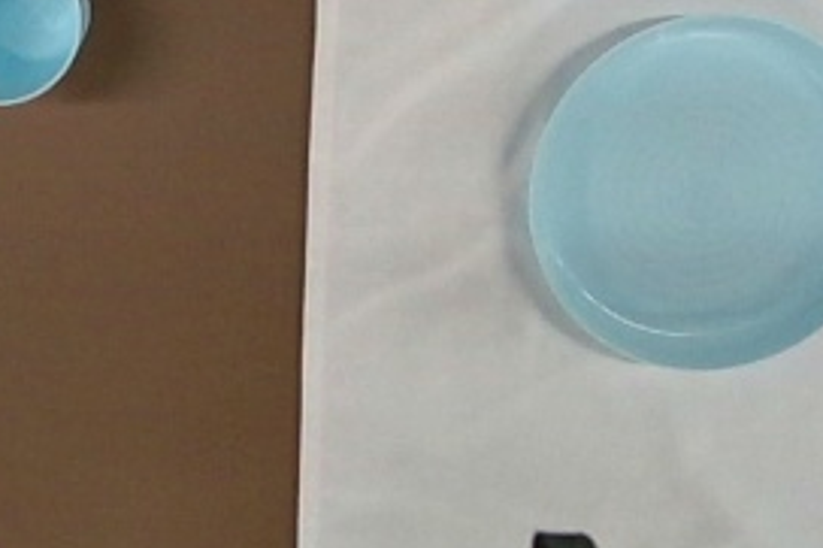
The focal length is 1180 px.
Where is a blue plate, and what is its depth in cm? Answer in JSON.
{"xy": [709, 192], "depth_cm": 60.6}
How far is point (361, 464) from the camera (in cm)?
64.0
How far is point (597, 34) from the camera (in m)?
0.598
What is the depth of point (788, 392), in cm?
62.7
